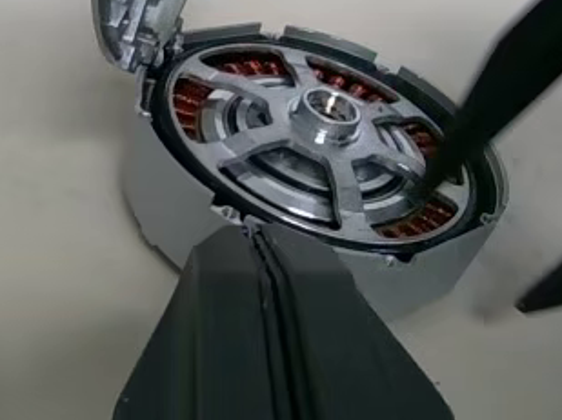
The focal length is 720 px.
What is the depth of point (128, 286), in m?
0.16
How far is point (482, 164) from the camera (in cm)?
18.5
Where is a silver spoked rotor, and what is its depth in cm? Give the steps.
Position in the image: (324, 146)
Endpoints: (165, 90), (474, 198)
Apparent size = √((474 − 165)² + (198 − 90)²) = 327 px
Actual size ≈ 8.0 cm
Depth = focal length × actual size ÷ apparent size = 720 × 8.0 ÷ 327 = 17.6 cm
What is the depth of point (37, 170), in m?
0.19
